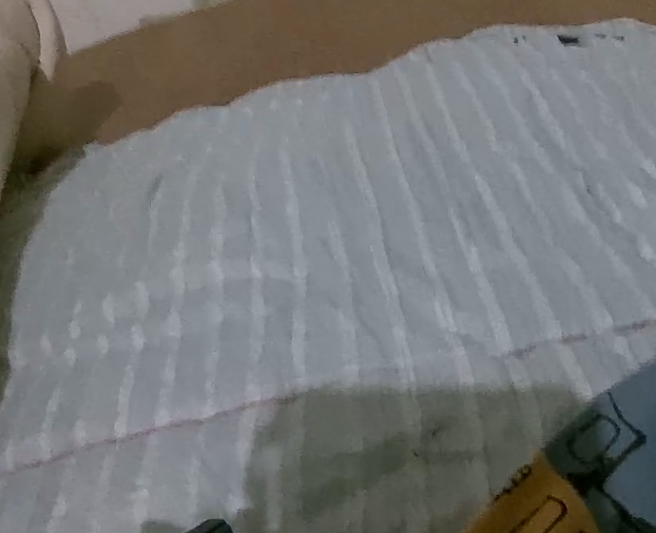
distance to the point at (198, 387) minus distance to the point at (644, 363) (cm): 4.3
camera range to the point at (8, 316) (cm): 29.3
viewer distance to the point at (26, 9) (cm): 50.2
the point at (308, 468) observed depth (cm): 17.6
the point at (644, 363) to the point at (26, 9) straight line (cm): 60.8
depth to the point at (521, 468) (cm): 14.6
